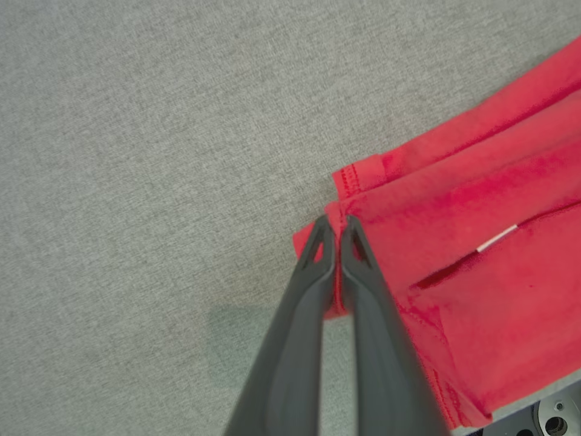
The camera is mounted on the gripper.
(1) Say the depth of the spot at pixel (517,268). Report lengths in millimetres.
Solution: The spot at pixel (517,268) sits 132mm from the camera.
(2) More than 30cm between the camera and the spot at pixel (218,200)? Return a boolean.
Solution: false
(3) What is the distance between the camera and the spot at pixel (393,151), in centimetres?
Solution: Relative to the camera, the spot at pixel (393,151) sits at a depth of 14.0cm.
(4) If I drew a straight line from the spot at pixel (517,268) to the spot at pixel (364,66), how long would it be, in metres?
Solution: As the crow flies, the spot at pixel (517,268) to the spot at pixel (364,66) is 0.126m.
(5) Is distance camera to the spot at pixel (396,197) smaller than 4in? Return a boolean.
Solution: false
